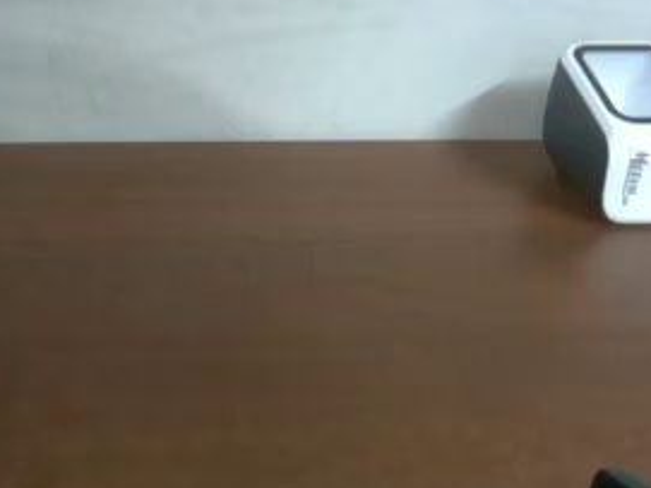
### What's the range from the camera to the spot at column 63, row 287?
0.43 m

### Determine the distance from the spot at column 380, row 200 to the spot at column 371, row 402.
0.22 m

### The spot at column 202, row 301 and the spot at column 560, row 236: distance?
0.24 m

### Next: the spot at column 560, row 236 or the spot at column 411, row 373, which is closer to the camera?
the spot at column 411, row 373

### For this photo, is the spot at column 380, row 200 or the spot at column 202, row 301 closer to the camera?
the spot at column 202, row 301

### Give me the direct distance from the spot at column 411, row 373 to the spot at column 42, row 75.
0.37 m

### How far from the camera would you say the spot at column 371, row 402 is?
0.37 m

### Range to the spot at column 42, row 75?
0.58 m

